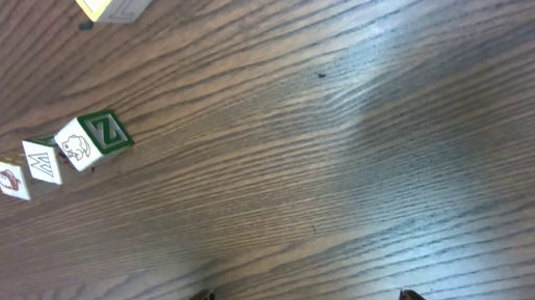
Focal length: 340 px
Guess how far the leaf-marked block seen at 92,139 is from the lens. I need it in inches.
Roughly 9in

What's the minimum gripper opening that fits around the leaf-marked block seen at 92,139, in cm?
Roughly 4cm

